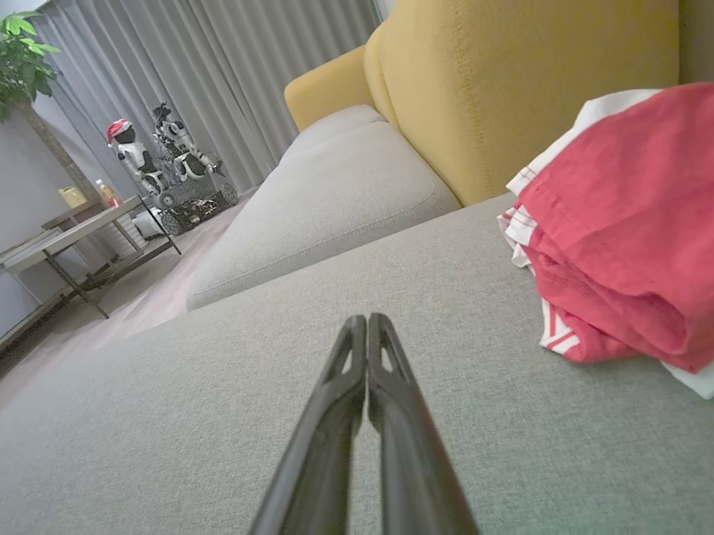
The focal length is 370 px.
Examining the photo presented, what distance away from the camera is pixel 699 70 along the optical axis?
1.547 feet

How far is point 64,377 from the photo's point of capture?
49.2 cm

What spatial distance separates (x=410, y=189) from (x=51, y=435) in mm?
599

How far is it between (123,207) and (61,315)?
3.377 feet

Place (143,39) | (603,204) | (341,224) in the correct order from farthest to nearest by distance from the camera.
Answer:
(143,39)
(341,224)
(603,204)

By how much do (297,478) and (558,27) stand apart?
1.895 feet

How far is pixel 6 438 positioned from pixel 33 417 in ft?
0.110

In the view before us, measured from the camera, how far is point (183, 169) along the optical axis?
3.374 m

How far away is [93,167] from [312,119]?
222.0 cm

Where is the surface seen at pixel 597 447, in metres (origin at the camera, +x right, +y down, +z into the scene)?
(0.107, 0.080, 0.153)

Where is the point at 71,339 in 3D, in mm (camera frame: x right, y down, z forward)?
(-1535, 389, 1944)

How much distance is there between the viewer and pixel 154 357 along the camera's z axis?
0.407 meters

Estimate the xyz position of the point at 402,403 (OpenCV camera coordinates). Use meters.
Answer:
(0.009, 0.028, 0.072)

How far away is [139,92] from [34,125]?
36.21 inches

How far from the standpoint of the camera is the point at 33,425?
15.60 inches

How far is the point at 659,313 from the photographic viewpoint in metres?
0.157

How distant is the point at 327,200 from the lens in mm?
740

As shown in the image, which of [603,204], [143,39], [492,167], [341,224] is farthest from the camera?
[143,39]

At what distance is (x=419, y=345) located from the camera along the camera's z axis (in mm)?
246

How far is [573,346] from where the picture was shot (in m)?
0.189

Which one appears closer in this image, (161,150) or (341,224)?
(341,224)

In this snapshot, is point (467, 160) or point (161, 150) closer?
point (467, 160)
